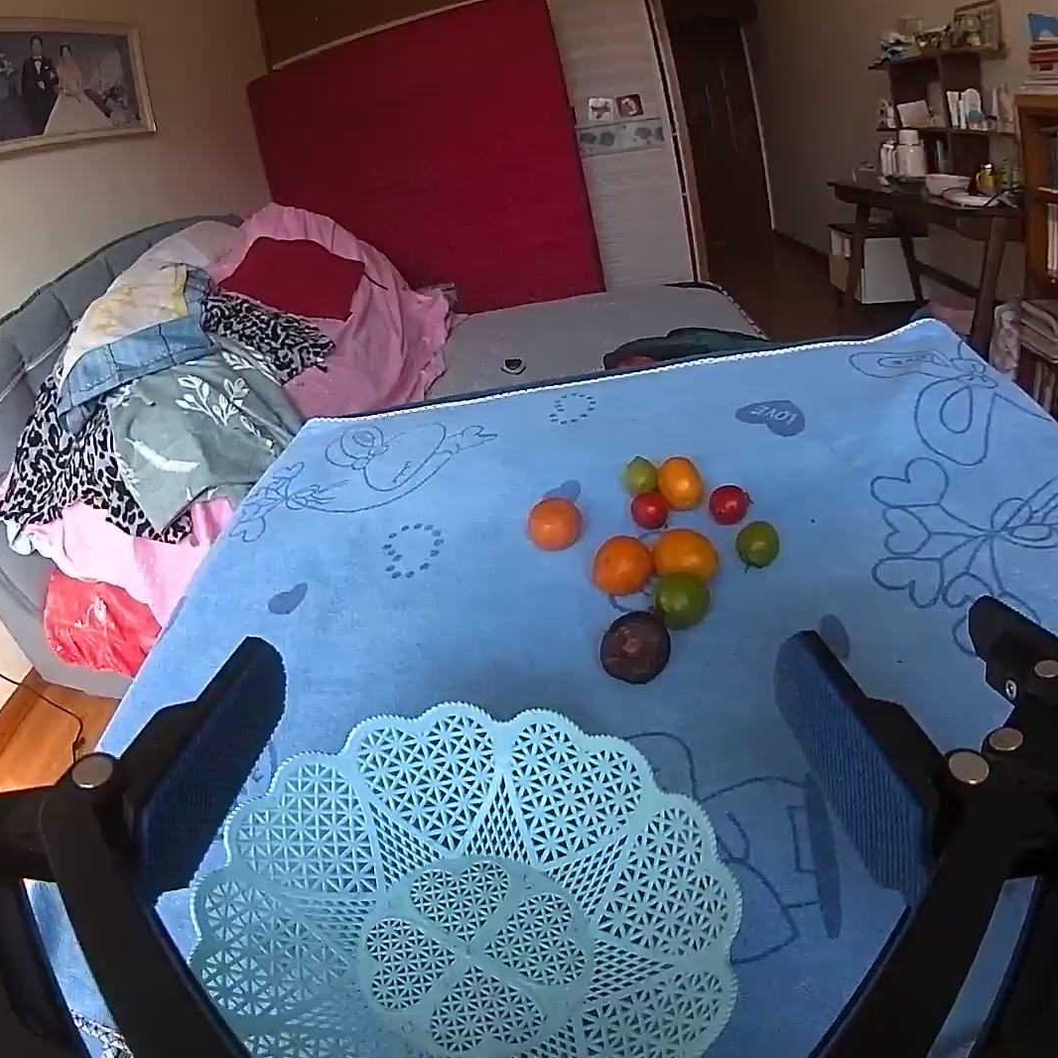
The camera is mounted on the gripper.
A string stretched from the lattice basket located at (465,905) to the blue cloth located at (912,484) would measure 41.9 cm.
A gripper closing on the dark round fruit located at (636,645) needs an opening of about 4.0 cm.
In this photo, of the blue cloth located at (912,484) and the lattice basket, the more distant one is the blue cloth.
